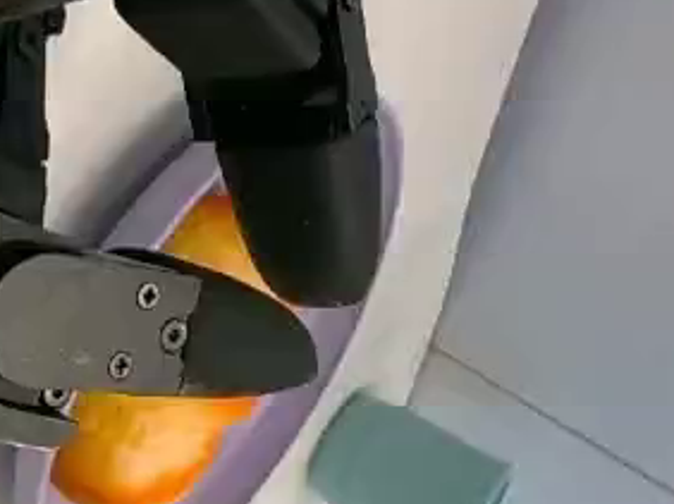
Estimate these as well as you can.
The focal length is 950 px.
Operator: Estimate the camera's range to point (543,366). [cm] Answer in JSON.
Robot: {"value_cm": 59.7}
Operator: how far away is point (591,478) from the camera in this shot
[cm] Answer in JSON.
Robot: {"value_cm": 60.1}
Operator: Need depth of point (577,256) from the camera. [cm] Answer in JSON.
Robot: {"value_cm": 56.4}
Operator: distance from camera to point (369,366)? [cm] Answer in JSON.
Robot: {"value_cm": 54.7}
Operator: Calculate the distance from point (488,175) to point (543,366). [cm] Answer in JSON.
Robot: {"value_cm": 12.2}
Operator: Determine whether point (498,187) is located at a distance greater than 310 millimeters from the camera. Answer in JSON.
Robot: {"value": true}
